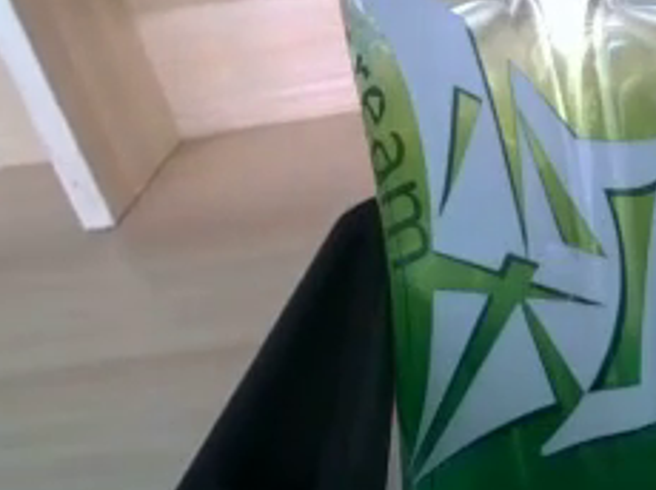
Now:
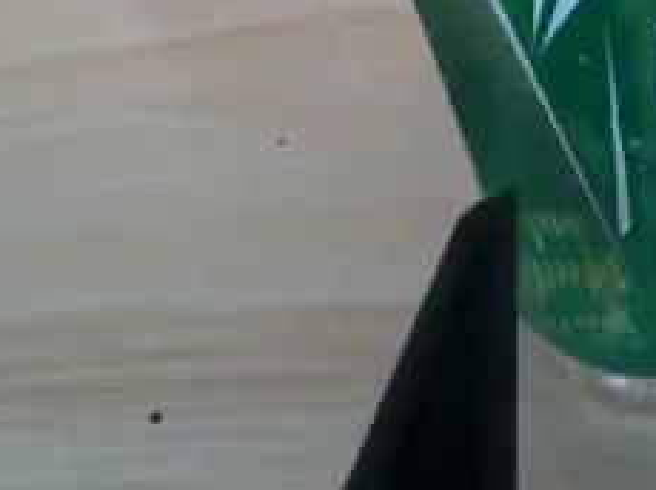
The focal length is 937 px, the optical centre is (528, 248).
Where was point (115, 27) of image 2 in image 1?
[130, 332]
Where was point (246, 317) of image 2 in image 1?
out of view
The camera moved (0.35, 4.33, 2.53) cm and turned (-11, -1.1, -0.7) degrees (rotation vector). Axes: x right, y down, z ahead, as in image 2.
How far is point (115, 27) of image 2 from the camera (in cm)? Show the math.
In image 1: (130, 332)
Lens distortion: small
Corrected for the turn = (130, 332) rotated by (11, 1.1, 0.7) degrees = (151, 147)
Shift in y = 147 - 27 = 120 px
Pixels from centre = 147 - 248 = -101 px
Depth = (focal length · move down - pixels from centre · move ahead) / shift = (937 · 4.33 - (-101) · 2.53) / 120 = (4057.21 - (-255.53)) / 120 = 4312.74 / 120 = 35.9 cm
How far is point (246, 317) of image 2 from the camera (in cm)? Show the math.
In image 1: out of view, so can't triangulate
Depth by eye ≈ 21.7 cm
